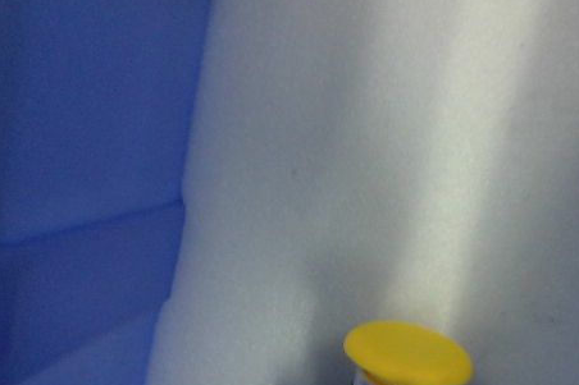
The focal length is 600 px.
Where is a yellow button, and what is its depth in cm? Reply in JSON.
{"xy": [414, 361], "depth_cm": 18.7}
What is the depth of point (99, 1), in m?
0.131
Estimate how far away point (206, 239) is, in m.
0.205
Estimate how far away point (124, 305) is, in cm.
17.7
